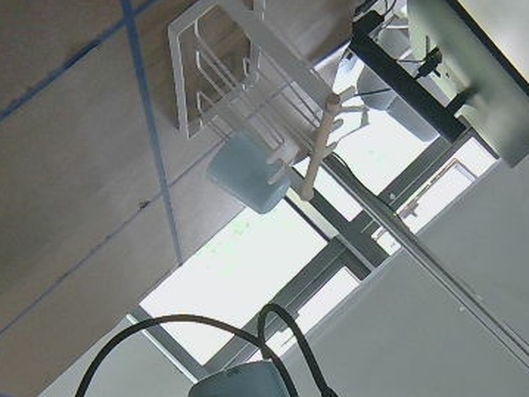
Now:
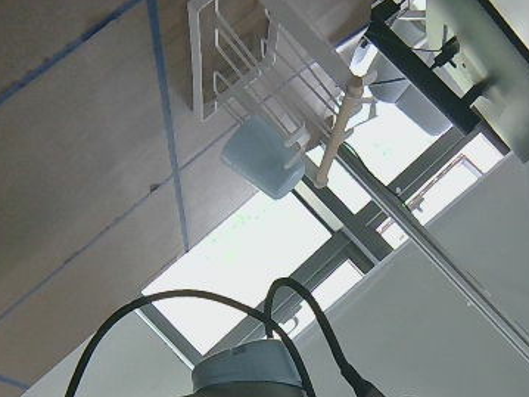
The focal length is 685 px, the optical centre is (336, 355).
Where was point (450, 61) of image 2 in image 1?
[434, 70]
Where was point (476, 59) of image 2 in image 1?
[458, 69]
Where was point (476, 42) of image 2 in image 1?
[457, 52]
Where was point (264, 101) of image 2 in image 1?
[247, 119]
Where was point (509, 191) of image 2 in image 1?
[502, 194]
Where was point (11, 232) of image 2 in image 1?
[2, 254]
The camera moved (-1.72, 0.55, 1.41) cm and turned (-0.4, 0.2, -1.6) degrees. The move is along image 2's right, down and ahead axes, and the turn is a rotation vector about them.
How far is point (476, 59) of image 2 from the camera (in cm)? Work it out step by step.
In image 1: (458, 69)
Lens distortion: small
Without the rotation = (458, 69) rotated by (0.4, -0.2, 1.6) degrees = (464, 67)
Parallax in x = 464 - 476 = -12 px
Pixels from centre = 464 - 336 = 128 px
Depth = (focal length × move right - pixels from centre × move ahead) / parallax = (685 × (-1.72) - 128 × 1.41) / (-12) = (-1178.2 - 180.48) / (-12) = -1358.68 / (-12) = 113.2 cm
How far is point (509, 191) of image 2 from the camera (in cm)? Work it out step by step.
In image 1: (502, 194)
Lens distortion: small
Without the rotation = (502, 194) rotated by (0.4, -0.2, 1.6) degrees = (504, 194)
Parallax in x = 504 - 509 = -5 px, too small to triangulate
Estimated depth ≈ 303.9 cm
